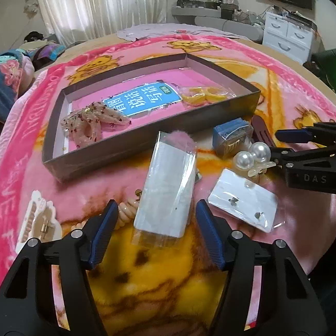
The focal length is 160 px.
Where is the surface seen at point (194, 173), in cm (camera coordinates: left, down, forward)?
(-2.2, 0.4, 13.4)

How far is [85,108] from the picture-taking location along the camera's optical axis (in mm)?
194

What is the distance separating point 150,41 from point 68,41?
7.369ft

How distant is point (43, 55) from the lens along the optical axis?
65.9cm

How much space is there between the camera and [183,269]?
106 millimetres

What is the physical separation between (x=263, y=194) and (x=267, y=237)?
4.0 cm

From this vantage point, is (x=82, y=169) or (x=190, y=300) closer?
(x=190, y=300)

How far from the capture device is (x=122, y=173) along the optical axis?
165 mm

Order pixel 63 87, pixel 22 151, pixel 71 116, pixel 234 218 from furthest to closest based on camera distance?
pixel 63 87
pixel 22 151
pixel 71 116
pixel 234 218

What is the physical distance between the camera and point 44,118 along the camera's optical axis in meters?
0.263

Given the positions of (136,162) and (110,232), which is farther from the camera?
(136,162)

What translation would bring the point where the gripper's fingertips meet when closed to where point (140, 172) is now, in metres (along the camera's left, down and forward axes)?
(0.019, -0.028, 0.034)

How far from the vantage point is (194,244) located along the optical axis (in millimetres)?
116

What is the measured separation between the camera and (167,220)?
0.113m

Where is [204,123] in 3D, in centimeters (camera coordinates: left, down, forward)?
(-4.5, -5.4, 18.5)

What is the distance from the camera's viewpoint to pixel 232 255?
65 mm

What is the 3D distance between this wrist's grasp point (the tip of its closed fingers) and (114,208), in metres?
0.038

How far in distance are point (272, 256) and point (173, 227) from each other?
74 millimetres

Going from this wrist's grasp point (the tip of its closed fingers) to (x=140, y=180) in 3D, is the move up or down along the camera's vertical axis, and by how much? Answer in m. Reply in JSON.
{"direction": "up", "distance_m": 0.020}

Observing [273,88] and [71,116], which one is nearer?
[71,116]

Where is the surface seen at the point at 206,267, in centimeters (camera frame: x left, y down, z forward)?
(-3.1, 7.7, 10.5)

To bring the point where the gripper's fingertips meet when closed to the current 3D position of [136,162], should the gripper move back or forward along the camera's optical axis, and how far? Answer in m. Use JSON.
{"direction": "forward", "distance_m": 0.041}

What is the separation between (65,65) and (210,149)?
64.1cm

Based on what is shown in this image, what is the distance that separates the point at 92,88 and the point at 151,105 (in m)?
0.163

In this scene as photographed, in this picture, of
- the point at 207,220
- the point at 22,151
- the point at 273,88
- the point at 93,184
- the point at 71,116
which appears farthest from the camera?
the point at 273,88

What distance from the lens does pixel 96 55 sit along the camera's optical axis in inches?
18.86
